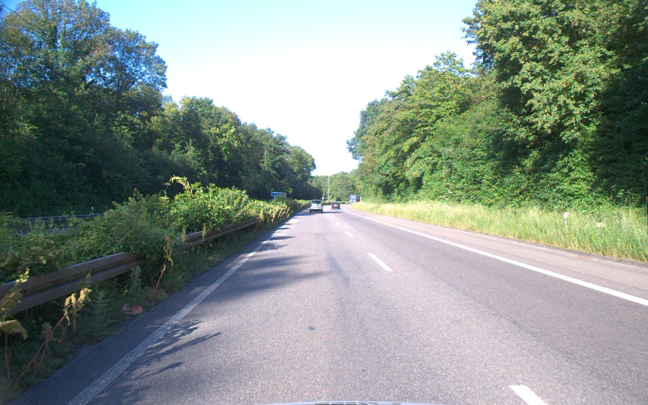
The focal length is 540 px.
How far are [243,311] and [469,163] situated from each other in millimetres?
33907

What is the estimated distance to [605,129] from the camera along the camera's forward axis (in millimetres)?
23630

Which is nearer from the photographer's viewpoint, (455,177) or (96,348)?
(96,348)

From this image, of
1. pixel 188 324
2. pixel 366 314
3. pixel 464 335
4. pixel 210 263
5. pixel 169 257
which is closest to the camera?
pixel 464 335

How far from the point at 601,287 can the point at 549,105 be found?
633 inches

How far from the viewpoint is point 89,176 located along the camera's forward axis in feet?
158

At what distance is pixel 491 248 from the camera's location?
18172 millimetres

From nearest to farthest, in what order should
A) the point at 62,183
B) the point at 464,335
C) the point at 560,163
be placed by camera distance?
the point at 464,335 → the point at 560,163 → the point at 62,183

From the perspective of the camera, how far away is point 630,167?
70.1 feet

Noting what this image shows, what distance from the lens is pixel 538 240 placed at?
20.7m

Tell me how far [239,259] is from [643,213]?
14364 mm

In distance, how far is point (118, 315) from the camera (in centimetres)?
698

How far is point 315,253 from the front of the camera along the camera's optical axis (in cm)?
1614

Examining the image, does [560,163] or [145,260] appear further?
[560,163]

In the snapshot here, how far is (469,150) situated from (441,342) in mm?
35373

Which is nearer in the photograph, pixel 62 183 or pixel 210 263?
pixel 210 263

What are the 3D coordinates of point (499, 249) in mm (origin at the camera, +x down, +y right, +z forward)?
(1587, 5580, 17874)

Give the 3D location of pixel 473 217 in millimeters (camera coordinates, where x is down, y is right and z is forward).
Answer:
(972, 8163, 30836)

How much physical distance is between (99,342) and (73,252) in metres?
1.98

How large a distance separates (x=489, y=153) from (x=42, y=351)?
35.0 metres

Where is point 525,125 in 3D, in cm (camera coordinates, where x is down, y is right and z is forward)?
(-367, 1026, 2849)

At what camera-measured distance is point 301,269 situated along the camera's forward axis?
12.4m

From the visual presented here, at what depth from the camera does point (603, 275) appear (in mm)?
11779
